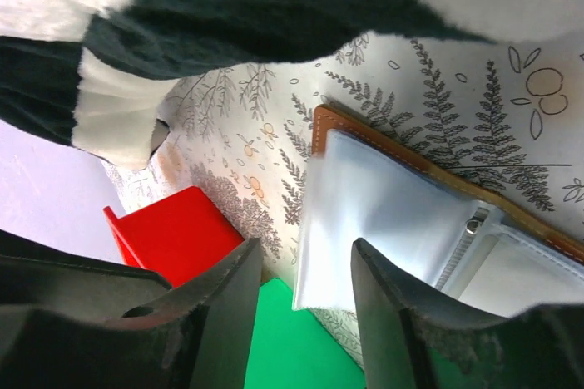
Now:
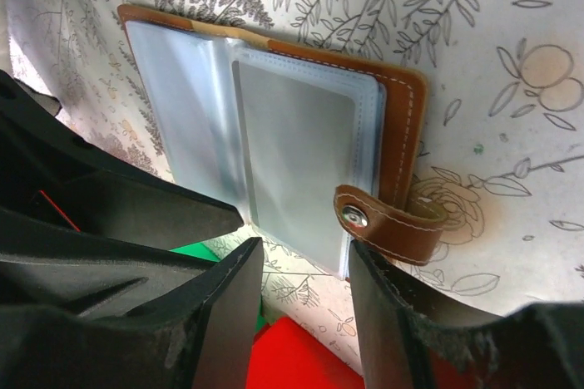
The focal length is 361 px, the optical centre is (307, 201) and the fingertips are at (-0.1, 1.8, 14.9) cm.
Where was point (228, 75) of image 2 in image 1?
[459, 231]
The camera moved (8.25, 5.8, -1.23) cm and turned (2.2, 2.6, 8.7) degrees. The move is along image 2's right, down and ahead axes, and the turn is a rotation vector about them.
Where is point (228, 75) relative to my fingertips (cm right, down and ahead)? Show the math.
Match in image 1: (459, 231)
Lens distortion: small
Without the rotation = (459, 231) rotated by (-2.2, -2.6, -8.7) degrees = (444, 222)
Shift in x = 444 - 228 = 216 px
Pixels from centre = 444 - 307 = 137 px
Depth = (focal length * move right - pixels from centre * move ahead) / shift = (361 * 8.25 - 137 * (-1.23)) / 216 = (2978.25 - (-168.51)) / 216 = 3146.76 / 216 = 14.6 cm
Right of the camera = (x - centre x) * depth / focal length = (228 - 307) * 14.6 / 361 = -3.2 cm
Down from the camera = (y - centre y) * depth / focal length = (75 - 201) * 14.6 / 361 = -5.1 cm
Offset = (right, down, depth) - fingertips = (-3.2, -5.1, 14.6) - (-0.1, 1.8, 14.9) = (-3.1, -6.9, -0.3) cm
If I closed now, would that point be between the fingertips? no
